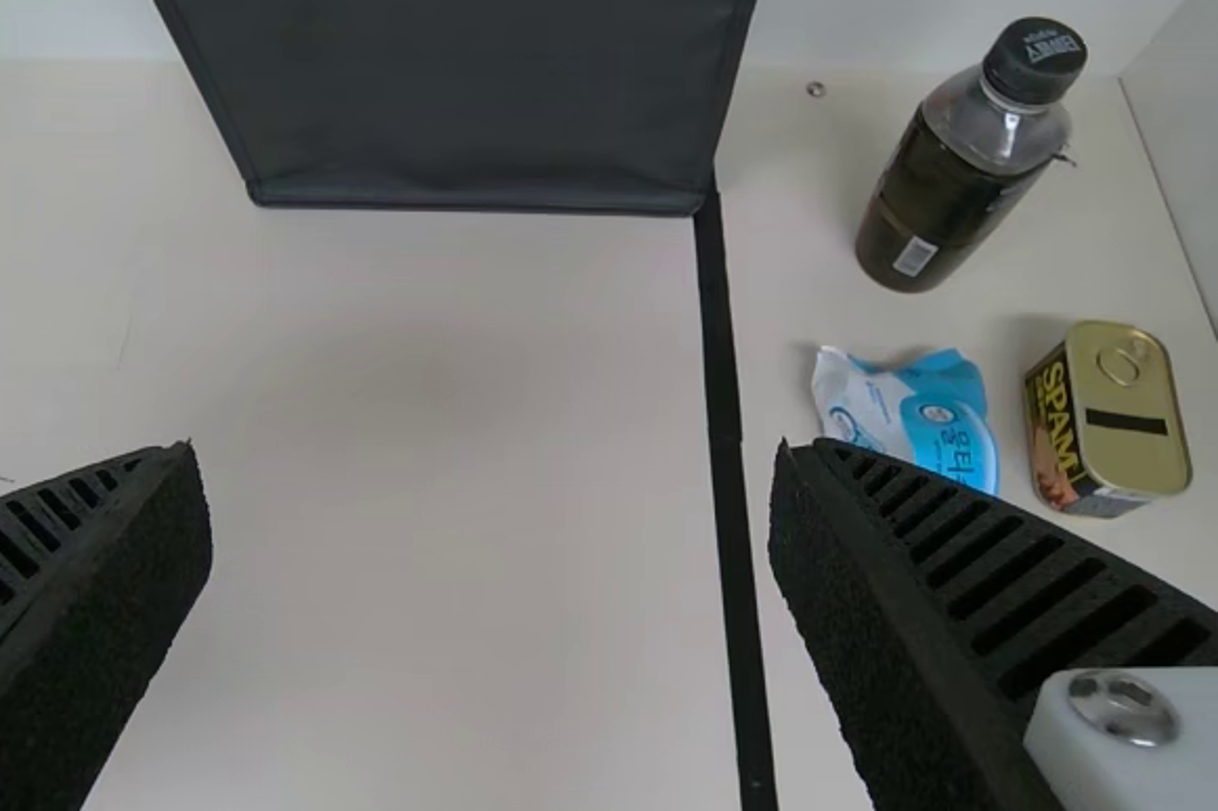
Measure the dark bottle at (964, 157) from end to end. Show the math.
Real span ≈ 16.8 cm
Endpoints: (866, 272), (1072, 32)
Span in the image = √((1072 − 866)² + (272 − 32)²) = 316 px
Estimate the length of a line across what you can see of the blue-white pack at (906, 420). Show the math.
Real span ≈ 8.1 cm
Endpoints: (822, 419), (983, 422)
Span in the image = √((983 − 822)² + (422 − 419)²) = 161 px
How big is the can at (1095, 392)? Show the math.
Real span ≈ 10.6 cm
Endpoints: (1082, 324), (1120, 515)
Span in the image = √((1120 − 1082)² + (515 − 324)²) = 195 px
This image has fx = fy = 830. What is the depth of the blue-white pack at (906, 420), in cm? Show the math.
Distance = focal length × real span ÷ span in the image = 830 × 8.1 ÷ 161 = 41.8 cm
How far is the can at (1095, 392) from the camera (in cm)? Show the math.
Distance = focal length × real span ÷ span in the image = 830 × 10.6 ÷ 195 = 45.1 cm
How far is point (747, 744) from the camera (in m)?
0.40
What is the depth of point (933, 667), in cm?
7.2
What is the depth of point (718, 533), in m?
0.45
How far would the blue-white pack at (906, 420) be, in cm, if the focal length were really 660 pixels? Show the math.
Distance = focal length × real span ÷ span in the image = 660 × 8.1 ÷ 161 = 33.2 cm
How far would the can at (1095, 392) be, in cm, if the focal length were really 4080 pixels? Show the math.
Distance = focal length × real span ÷ span in the image = 4080 × 10.6 ÷ 195 = 221.8 cm
